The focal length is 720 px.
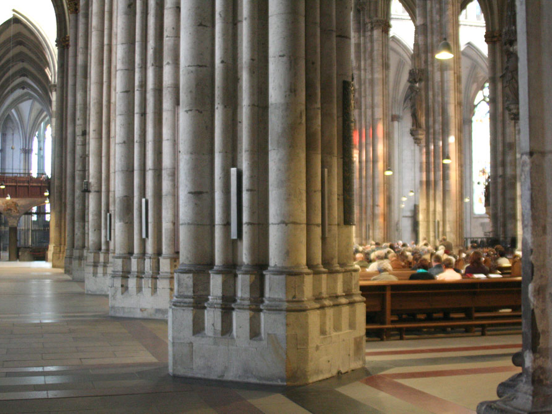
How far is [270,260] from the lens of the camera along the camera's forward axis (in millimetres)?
8017

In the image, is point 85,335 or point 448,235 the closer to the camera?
point 85,335

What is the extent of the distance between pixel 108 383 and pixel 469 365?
4152mm

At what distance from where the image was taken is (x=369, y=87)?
3376cm

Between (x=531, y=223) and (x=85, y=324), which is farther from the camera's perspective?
(x=85, y=324)

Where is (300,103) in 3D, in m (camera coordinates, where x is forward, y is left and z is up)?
(8.08, -0.28, 1.15)

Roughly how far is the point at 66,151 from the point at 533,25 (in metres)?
32.8

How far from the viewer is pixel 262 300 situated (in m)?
7.99

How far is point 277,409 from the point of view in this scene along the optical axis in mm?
6489

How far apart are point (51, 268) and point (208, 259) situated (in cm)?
2902

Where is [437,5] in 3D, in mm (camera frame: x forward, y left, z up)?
(28579, -6400, 7975)

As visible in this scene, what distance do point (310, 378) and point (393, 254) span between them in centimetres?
834

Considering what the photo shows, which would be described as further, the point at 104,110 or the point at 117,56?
the point at 104,110

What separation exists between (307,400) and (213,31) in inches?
175

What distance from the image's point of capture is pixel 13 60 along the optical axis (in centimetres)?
6159

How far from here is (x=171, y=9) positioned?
1197 cm

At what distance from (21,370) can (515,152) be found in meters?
28.5

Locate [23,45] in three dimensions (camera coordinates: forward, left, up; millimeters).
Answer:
(57410, 19978, 12764)

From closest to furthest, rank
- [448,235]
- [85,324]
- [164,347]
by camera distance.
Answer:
[164,347]
[85,324]
[448,235]

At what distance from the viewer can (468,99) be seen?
56.7 metres

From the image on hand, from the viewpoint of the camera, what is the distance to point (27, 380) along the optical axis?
7858mm

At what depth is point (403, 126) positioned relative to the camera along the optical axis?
58.4 m

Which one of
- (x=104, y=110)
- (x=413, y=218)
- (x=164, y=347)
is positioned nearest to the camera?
(x=164, y=347)
